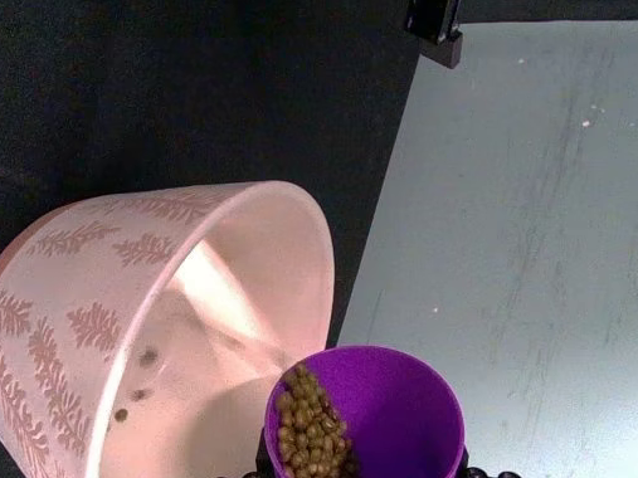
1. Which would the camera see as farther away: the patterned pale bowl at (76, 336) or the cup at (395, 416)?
The cup is further away.
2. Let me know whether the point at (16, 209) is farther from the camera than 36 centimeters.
no
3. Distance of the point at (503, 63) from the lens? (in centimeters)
Approximately 77.9 centimeters.
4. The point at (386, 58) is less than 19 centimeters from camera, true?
no
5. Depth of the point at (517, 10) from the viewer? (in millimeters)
About 685 millimeters from the camera.
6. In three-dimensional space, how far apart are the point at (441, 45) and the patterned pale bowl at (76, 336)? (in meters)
Somewhere around 0.195 meters.
